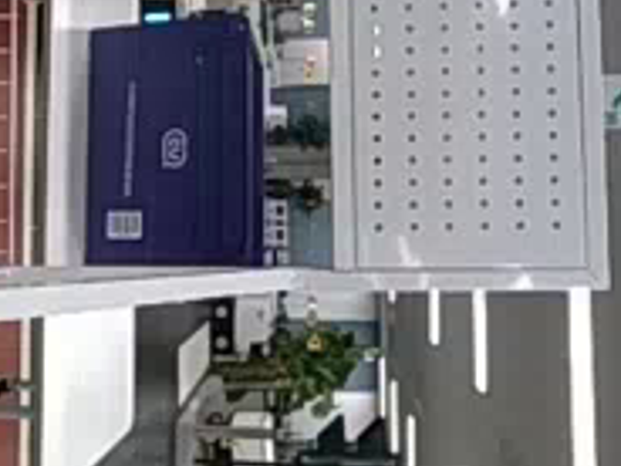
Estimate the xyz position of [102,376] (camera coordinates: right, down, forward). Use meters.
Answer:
(-0.429, 0.295, 1.497)

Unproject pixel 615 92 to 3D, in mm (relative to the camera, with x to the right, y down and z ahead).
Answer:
(1245, -584, 3143)

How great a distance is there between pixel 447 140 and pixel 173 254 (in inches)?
36.02

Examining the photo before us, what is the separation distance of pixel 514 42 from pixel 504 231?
137mm

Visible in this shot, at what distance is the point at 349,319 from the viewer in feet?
27.768

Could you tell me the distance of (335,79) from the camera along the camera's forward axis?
1.763 ft

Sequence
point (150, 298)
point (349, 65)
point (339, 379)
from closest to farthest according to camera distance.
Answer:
1. point (150, 298)
2. point (349, 65)
3. point (339, 379)

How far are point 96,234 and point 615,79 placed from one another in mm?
2502

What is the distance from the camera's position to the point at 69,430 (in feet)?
4.332

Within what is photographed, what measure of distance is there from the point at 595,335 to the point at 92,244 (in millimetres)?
3159

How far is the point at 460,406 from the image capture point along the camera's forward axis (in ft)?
21.737

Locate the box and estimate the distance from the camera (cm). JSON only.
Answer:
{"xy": [177, 133], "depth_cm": 138.4}

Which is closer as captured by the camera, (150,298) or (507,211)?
(150,298)

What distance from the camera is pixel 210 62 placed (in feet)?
4.523

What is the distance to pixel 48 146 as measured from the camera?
1228mm

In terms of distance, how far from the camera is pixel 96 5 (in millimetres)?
1460

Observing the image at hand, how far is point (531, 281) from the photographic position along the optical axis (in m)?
0.542

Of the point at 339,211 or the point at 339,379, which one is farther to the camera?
the point at 339,379
